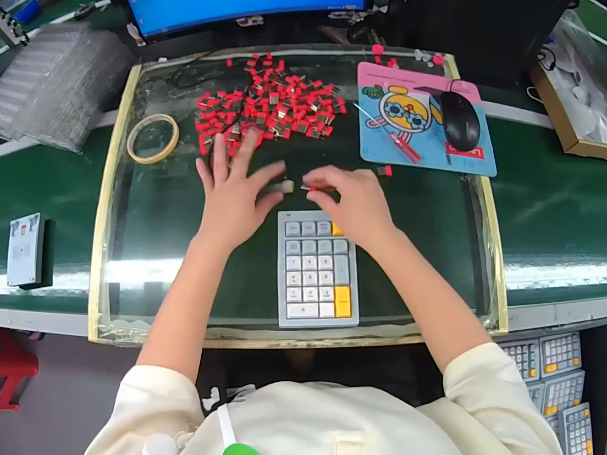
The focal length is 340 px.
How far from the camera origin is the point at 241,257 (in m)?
0.869

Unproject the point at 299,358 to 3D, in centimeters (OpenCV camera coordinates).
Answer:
(-0.6, 25.5, 63.2)

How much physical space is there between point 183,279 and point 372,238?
213 mm

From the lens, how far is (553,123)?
1.981ft

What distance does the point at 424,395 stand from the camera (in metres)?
0.469

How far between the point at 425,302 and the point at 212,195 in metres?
0.281

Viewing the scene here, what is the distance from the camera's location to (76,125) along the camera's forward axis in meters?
0.570

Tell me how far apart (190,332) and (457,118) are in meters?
0.473

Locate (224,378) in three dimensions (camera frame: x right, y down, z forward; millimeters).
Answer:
(-129, 245, 508)

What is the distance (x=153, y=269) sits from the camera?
536mm

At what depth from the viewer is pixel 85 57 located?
1.701 ft

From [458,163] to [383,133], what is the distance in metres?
0.120

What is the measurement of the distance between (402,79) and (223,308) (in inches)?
27.86

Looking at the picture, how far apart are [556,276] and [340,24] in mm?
704

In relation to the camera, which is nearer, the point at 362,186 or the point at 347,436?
the point at 347,436

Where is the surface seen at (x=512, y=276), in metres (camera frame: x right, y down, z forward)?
(0.378, 0.077, 0.527)

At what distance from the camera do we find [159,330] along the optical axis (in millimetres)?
330

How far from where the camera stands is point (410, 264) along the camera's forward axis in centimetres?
36.7

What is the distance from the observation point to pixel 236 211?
39.1cm
